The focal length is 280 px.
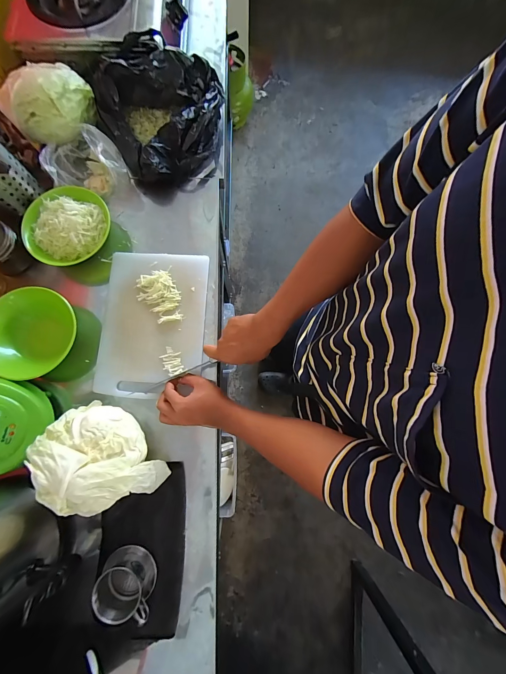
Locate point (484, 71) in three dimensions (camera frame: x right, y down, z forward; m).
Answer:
(0.178, -0.204, 0.213)

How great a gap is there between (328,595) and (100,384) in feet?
4.32

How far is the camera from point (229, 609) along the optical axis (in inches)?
44.66

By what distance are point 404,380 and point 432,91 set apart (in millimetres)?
2270

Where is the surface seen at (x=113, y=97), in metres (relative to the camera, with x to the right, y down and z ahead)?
(-0.290, -0.500, 0.577)

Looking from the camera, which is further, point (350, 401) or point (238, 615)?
point (238, 615)

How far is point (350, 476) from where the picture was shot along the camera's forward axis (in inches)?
12.52

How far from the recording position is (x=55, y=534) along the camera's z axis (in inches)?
19.88

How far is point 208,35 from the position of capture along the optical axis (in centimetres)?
71.3

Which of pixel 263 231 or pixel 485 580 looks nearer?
pixel 485 580

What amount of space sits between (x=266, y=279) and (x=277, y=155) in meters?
0.71

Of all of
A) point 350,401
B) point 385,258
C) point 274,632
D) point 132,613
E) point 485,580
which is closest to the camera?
point 485,580

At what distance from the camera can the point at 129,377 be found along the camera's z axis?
1.801 feet

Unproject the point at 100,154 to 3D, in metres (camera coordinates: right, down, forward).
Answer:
(-0.303, -0.365, 0.553)

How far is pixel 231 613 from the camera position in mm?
1131

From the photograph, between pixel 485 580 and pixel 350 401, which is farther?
pixel 350 401

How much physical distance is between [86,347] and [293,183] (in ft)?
4.52

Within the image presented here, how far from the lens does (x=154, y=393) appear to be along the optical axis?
0.55 m

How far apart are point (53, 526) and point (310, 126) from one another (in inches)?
77.88

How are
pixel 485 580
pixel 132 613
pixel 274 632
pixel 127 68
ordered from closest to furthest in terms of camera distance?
1. pixel 485 580
2. pixel 132 613
3. pixel 127 68
4. pixel 274 632

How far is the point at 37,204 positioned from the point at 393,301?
27.12 inches

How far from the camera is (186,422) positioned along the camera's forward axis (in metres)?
0.50

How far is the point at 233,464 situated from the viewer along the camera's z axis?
106.9 cm
